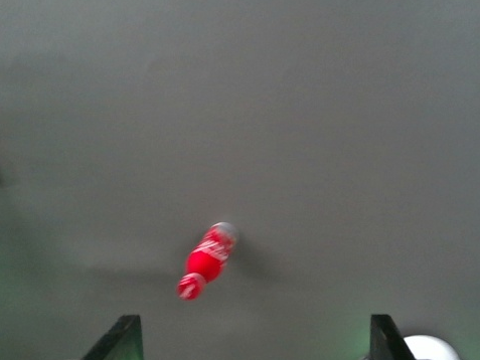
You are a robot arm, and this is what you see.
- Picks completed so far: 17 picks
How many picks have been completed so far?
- 17 picks
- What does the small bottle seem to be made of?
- Probably plastic
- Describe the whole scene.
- A small red bottle with white markings lies on a plain grey surface. Two dark gripper fingertips show at the bottom edge, and part of a round white object is visible in the bottom right corner.
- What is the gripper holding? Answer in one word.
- Nothing
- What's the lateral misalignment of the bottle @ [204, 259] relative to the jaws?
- I need to move sideways to line up with the bottle @ [204, 259], and the move is 87 millimeters left.
